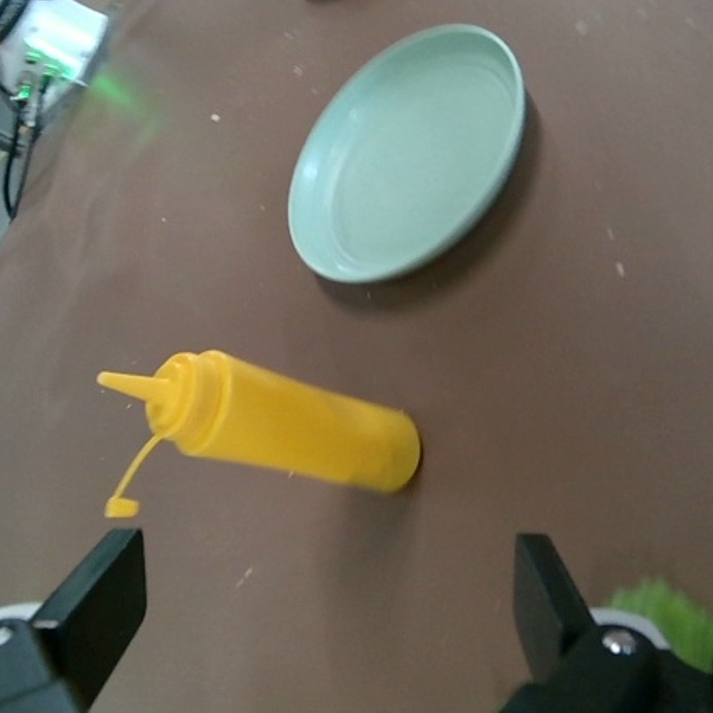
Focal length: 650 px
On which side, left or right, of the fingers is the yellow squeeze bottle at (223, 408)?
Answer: left
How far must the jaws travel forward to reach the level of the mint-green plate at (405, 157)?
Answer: 325 millimetres
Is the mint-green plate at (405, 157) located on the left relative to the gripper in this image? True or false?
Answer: false
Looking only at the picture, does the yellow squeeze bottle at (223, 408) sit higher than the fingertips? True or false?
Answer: true
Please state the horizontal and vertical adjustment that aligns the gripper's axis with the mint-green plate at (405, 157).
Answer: right: 33 millimetres / up: 134 millimetres
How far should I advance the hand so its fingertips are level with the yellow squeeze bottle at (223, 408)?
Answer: 96 millimetres
